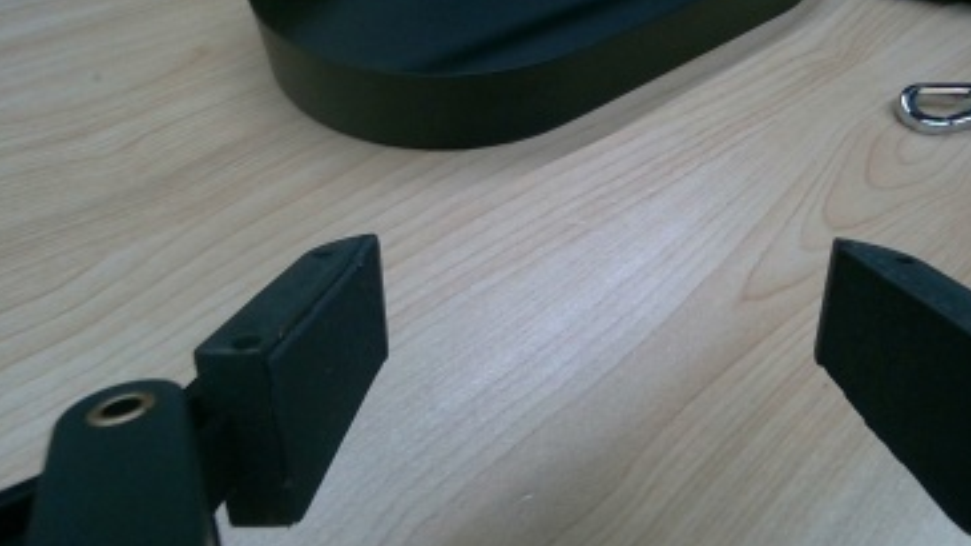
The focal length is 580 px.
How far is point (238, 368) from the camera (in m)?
0.06
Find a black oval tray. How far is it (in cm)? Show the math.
Location: (456, 30)
Edges: (262, 33), (740, 33)
Apparent size = 740 - 262 = 478 px
Physical size ≈ 19.6 cm
Depth = focal length · physical size / apparent size = 580 · 19.6 / 478 = 23.8 cm
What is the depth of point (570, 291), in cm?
16.8
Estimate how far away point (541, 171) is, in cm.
19.9
